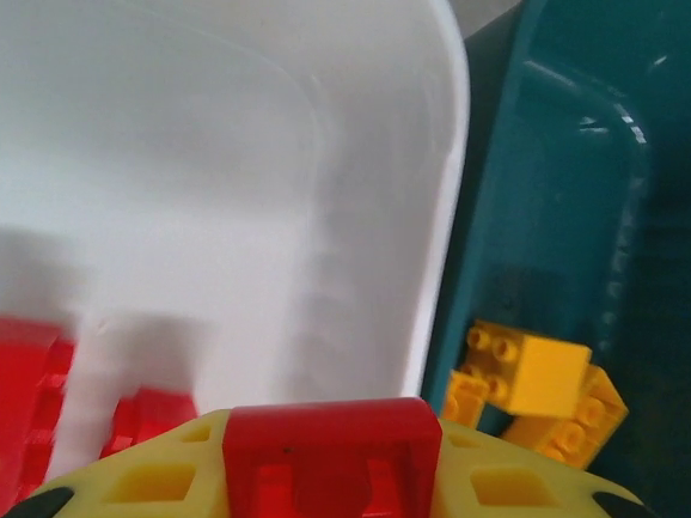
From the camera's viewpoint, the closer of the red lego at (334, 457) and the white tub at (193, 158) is the red lego.
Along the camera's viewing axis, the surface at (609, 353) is 251 millimeters out.
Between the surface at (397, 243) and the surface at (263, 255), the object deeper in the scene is the surface at (263, 255).
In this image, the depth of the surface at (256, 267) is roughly 173 millimeters.
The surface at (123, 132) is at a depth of 151 millimeters.
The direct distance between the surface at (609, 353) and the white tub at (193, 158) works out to 228 millimeters.
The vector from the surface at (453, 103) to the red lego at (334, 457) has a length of 104 millimeters.
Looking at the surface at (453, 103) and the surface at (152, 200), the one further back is the surface at (152, 200).
